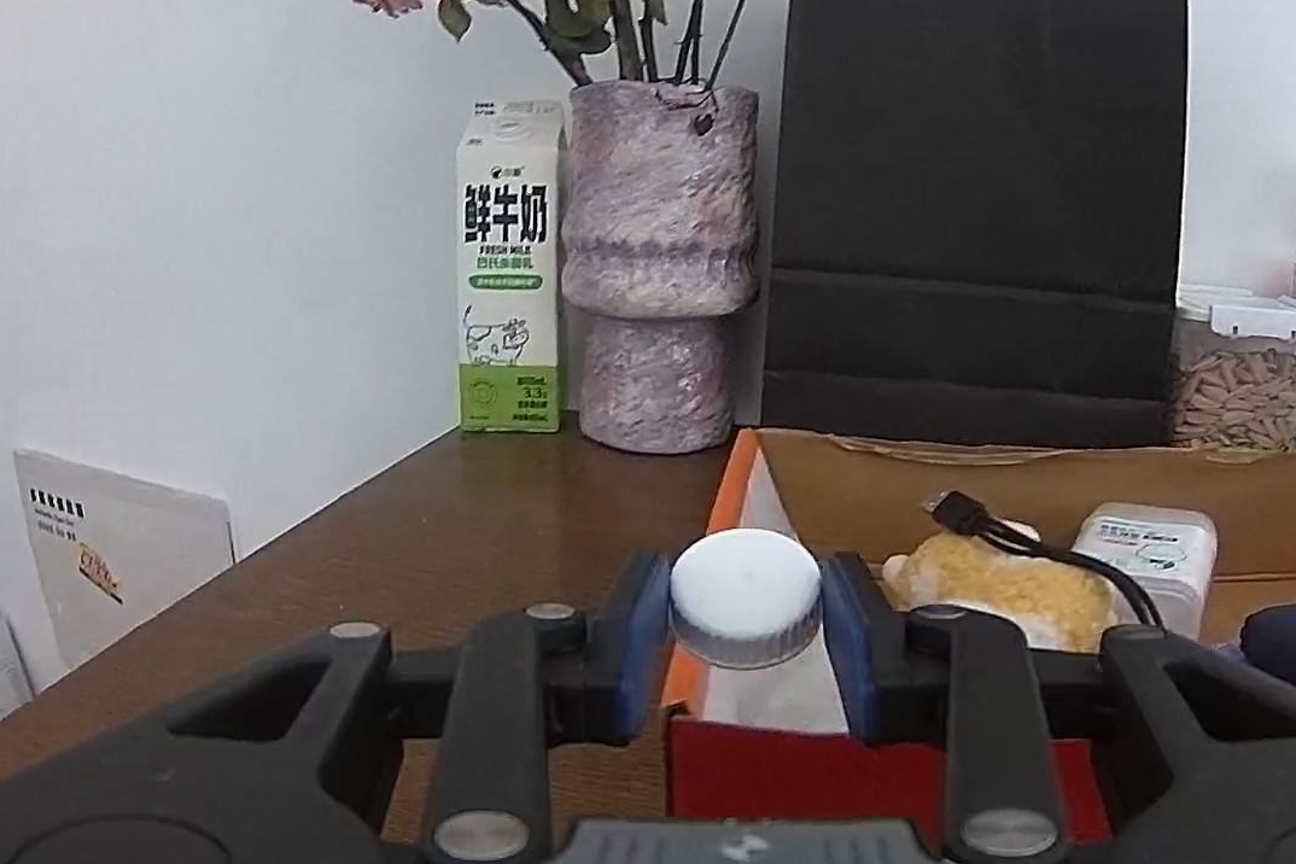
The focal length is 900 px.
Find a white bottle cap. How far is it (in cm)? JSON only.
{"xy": [747, 612], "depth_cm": 12.9}
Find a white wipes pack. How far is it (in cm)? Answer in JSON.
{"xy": [1149, 546], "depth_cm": 34.8}
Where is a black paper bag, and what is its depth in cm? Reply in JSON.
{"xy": [980, 196], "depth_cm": 52.8}
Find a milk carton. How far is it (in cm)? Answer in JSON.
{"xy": [509, 268], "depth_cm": 60.5}
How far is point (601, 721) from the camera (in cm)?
9.6
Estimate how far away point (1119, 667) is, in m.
0.09
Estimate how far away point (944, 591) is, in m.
0.32
